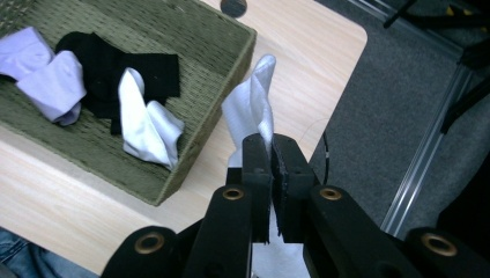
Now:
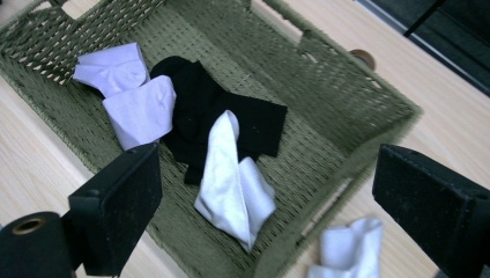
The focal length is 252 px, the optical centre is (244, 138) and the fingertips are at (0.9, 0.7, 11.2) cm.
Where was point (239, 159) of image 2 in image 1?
[145, 104]
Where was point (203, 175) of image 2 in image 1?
[122, 123]
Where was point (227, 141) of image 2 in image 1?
[133, 93]
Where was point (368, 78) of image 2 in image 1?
[216, 15]
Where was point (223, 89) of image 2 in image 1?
[123, 52]
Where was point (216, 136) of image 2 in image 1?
[123, 90]
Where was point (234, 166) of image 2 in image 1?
[143, 110]
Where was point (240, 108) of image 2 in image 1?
[140, 64]
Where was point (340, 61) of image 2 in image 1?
[195, 7]
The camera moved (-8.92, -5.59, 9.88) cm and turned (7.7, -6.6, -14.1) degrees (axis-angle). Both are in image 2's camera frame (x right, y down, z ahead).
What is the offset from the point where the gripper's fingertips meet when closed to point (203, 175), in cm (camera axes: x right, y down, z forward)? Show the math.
In image 1: (122, 123)
Lens distortion: small
Corrected for the turn = (122, 123) rotated by (-7.7, 6.6, 14.1) degrees = (159, 132)
Disparity in x = 159 − 203 = -44 px
Pixels from centre = 159 − 244 = -85 px
Depth = (focal length × move right − pixels from centre × move ahead) ÷ disparity = (252 × (-8.92) − (-85) × 9.88) ÷ (-44) = (-2247.84 − (-839.8)) ÷ (-44) = -1408.04 ÷ (-44) = 32.0 cm
Right of the camera = (x − centre x) × depth ÷ focal length = (203 − 244) × 32.0 ÷ 252 = -5.2 cm
Down from the camera = (y − centre y) × depth ÷ focal length = (175 − 138) × 32.0 ÷ 252 = 4.7 cm
From the fingertips = (right, down, depth) − fingertips = (-5.2, 4.7, 32.0) − (0.9, 0.7, 11.2) = (-6.1, 4.0, 20.8) cm
If I closed now, would that point be between the fingertips? no
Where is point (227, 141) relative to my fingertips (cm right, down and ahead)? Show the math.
In image 1: (133, 93)
Lens distortion: small
Corrected for the turn = (133, 93) rotated by (-7.7, 6.6, 14.1) degrees = (177, 108)
Disparity in x = 177 − 227 = -50 px
Pixels from centre = 177 − 244 = -67 px
Depth = (focal length × move right − pixels from centre × move ahead) ÷ disparity = (252 × (-8.92) − (-67) × 9.88) ÷ (-50) = (-2247.84 − (-661.96)) ÷ (-50) = -1585.88 ÷ (-50) = 31.7 cm
Right of the camera = (x − centre x) × depth ÷ focal length = (227 − 244) × 31.7 ÷ 252 = -2.1 cm
Down from the camera = (y − centre y) × depth ÷ focal length = (141 − 138) × 31.7 ÷ 252 = 0.4 cm
From the fingertips = (right, down, depth) − fingertips = (-2.1, 0.4, 31.7) − (0.9, 0.7, 11.2) = (-3.0, -0.3, 20.5) cm
If I closed now, would that point be between the fingertips? no
